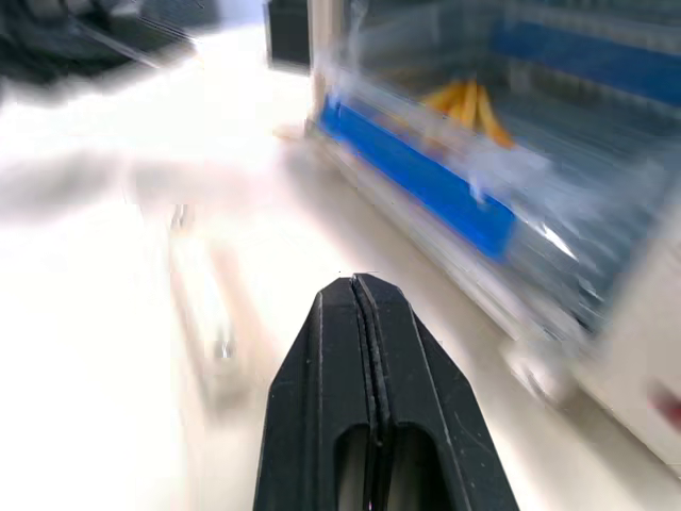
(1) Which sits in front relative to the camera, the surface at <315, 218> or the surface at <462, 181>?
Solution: surface at <462, 181>
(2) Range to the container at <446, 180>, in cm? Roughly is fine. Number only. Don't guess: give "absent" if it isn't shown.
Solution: 18
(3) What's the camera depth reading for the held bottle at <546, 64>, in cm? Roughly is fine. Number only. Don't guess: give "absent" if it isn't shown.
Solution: absent
